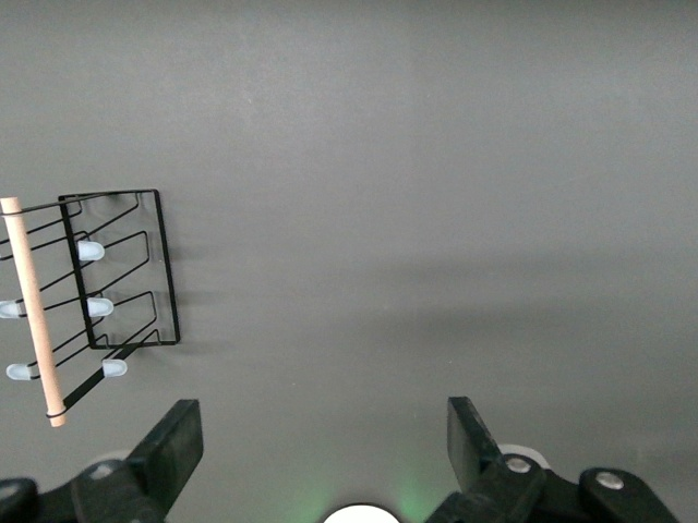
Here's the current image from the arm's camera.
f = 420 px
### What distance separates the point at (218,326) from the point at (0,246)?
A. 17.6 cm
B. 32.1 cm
B.

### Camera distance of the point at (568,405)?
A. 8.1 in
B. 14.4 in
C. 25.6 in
C.

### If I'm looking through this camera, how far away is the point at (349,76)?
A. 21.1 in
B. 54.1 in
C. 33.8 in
A.

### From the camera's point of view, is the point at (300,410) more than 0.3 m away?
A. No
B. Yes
B.

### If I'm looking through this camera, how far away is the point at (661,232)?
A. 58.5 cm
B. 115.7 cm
A.

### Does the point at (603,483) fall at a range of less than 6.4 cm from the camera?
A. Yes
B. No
B.

